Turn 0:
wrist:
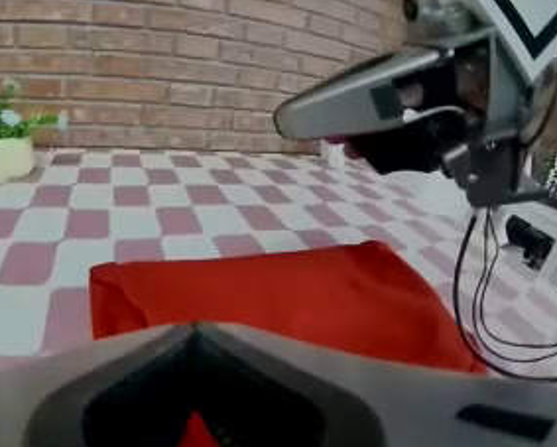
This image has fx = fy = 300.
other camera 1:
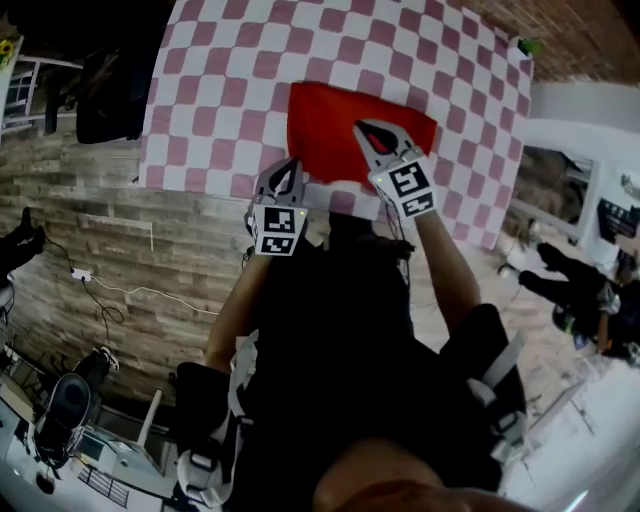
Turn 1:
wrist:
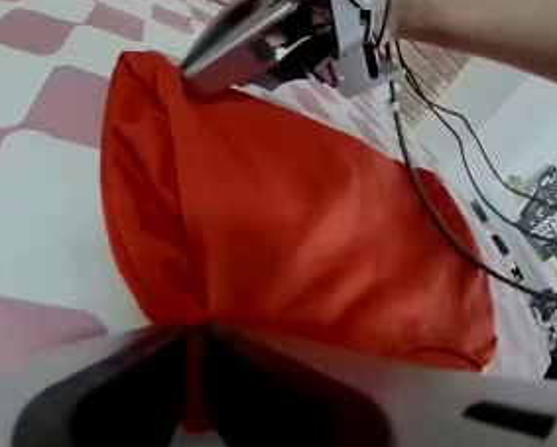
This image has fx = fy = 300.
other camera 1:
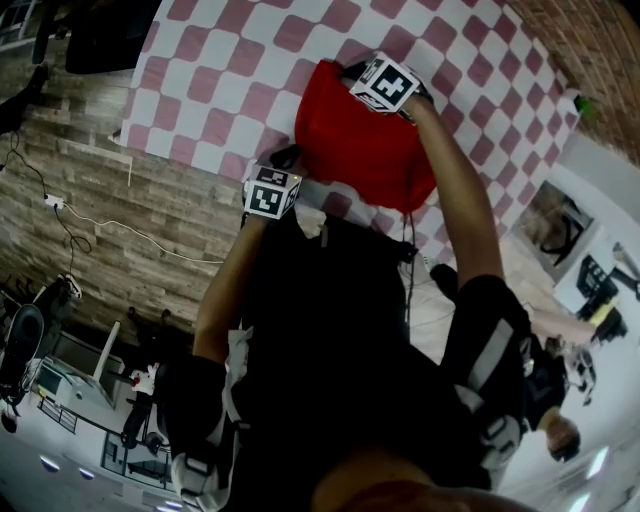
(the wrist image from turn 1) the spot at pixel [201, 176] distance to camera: 0.156 m.
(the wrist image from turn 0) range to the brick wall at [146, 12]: 0.515 m.
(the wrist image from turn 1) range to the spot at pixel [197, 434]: 0.118 m.
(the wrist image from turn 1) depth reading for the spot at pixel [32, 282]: 0.088 m.
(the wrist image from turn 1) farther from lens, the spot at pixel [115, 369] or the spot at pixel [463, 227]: The spot at pixel [463, 227].
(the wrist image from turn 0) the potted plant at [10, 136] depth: 0.365 m.
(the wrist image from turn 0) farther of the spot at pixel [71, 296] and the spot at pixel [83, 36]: The spot at pixel [83, 36].
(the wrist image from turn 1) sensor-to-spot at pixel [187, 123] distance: 0.170 m.
